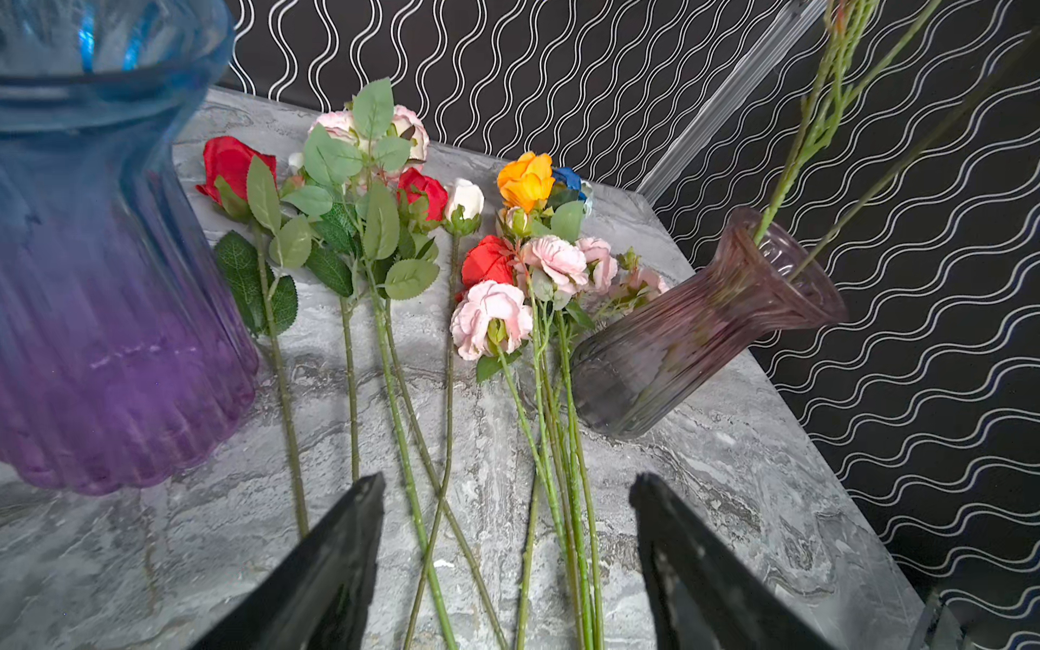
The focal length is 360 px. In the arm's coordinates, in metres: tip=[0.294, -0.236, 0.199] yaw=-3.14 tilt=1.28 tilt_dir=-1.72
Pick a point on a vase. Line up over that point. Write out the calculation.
Vase: pixel (641, 364)
Spot straight below the gripper: (362, 614)
Error right in the image ≈ 0.171 m
Error up in the image ≈ 0.156 m
Image right, in the arm's axes = (cos(yaw), sin(yaw)) = (cos(-3.14), sin(-3.14)) = (-1.000, -0.002)
Image up, in the arm's axes = (-sin(yaw), cos(yaw)) = (0.002, -1.000)
Move = error right × image right + error up × image up = 0.171 × (-1.000, -0.002) + 0.156 × (0.002, -1.000) = (-0.171, -0.156) m
Target = tip + move = (0.294, -0.236) + (-0.171, -0.156) = (0.123, -0.392) m
Distance to move = √((-0.171)² + (-0.156)²) = 0.231 m
Lined up already (within 0.02 m)? 0.231 ≥ 0.02, so no
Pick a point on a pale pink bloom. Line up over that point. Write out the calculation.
Pale pink bloom: pixel (546, 253)
Spot straight below the gripper: (362, 614)
Error right in the image ≈ 0.079 m
Error up in the image ≈ 0.239 m
Image right, in the arm's axes = (cos(yaw), sin(yaw)) = (cos(-3.14), sin(-3.14)) = (-1.000, -0.002)
Image up, in the arm's axes = (-sin(yaw), cos(yaw)) = (0.002, -1.000)
Move = error right × image right + error up × image up = 0.079 × (-1.000, -0.002) + 0.239 × (0.002, -1.000) = (-0.079, -0.239) m
Target = tip + move = (0.294, -0.236) + (-0.079, -0.239) = (0.215, -0.475) m
Distance to move = √((-0.079)² + (-0.239)²) = 0.252 m
Lined up already (within 0.02 m)? 0.252 ≥ 0.02, so no
